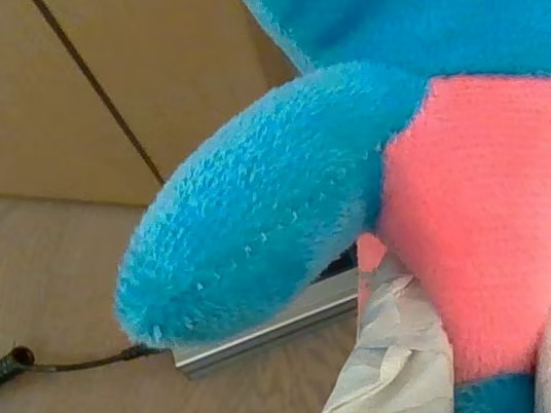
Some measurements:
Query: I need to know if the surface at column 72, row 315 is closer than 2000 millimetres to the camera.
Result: Yes.
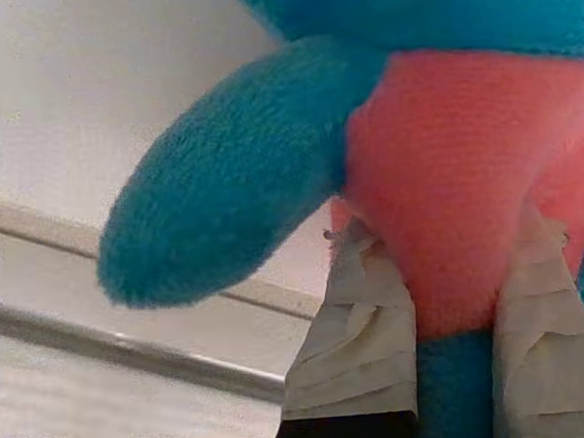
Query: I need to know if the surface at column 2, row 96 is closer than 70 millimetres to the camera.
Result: No.
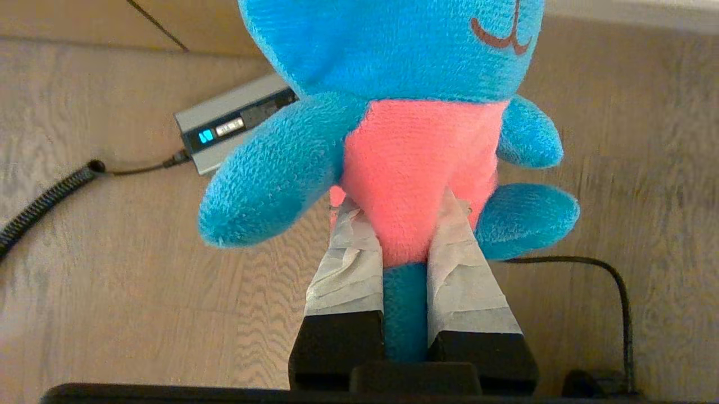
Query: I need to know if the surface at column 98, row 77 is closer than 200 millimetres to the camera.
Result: No.
